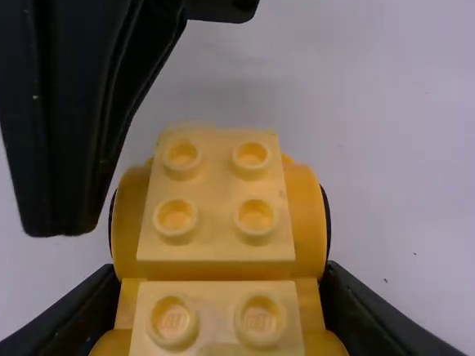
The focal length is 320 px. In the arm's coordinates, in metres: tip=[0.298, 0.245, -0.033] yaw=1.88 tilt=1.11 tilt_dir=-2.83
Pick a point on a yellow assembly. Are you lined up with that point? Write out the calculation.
Yellow assembly: at (214, 242)
Where the gripper would land if lowered vertically: (219, 281)
Gap right in the picture: about -0.001 m
Gap up in the picture: about -0.002 m
Picture right, in the arm's axes = (cos(yaw), sin(yaw)) = (cos(1.88), sin(1.88)) = (-0.304, 0.953)
Picture up, in the arm's axes = (-sin(yaw), cos(yaw)) = (-0.953, -0.304)
Move = gap right * picture right + gap up * picture up = -0.001 * (-0.304, 0.953) + (-0.002) * (-0.953, -0.304) = (0.002, 0.000) m
Target = tip + move = (0.298, 0.245) + (0.002, 0.000) = (0.300, 0.245) m
Distance to move = sqrt(0.002^2 + 0.000^2) = 0.002 m
Lined up (within 0.02 m)? 0.002 < 0.02, so yes
